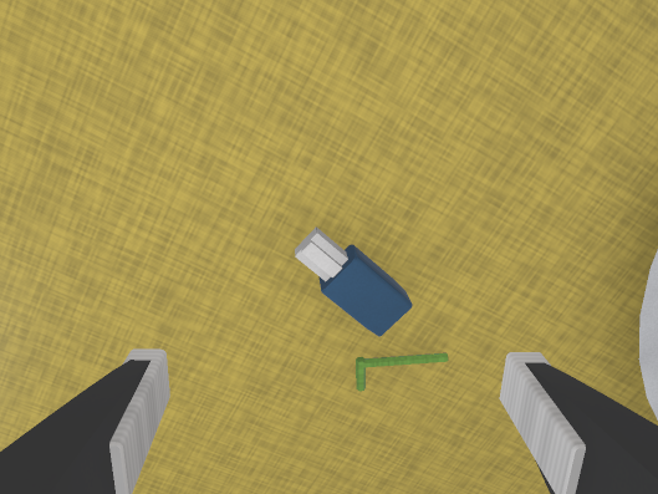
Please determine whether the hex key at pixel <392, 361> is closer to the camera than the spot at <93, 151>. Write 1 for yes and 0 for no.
0
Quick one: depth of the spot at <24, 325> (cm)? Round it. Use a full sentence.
From where the picture was taken, the spot at <24, 325> is about 20 cm away.
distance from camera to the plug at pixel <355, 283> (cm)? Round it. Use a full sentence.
In this image, the depth of the plug at pixel <355, 283> is roughly 18 cm.
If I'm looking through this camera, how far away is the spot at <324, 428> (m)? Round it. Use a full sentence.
The camera sees the spot at <324, 428> at a depth of 0.23 m.
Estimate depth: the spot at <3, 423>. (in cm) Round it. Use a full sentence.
The estimated depth of the spot at <3, 423> from the camera is 21 cm.
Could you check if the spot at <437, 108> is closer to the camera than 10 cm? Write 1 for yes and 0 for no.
0
